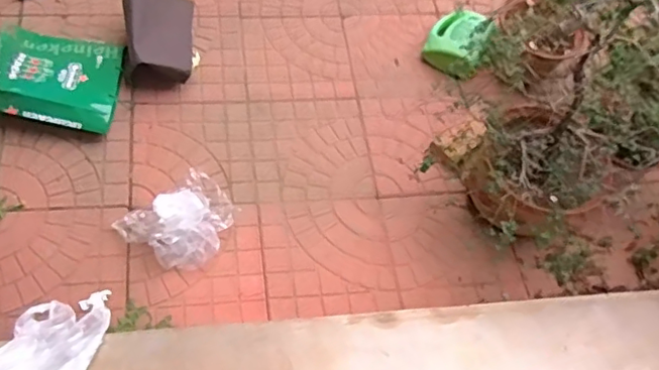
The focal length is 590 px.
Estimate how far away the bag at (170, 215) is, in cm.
181.3
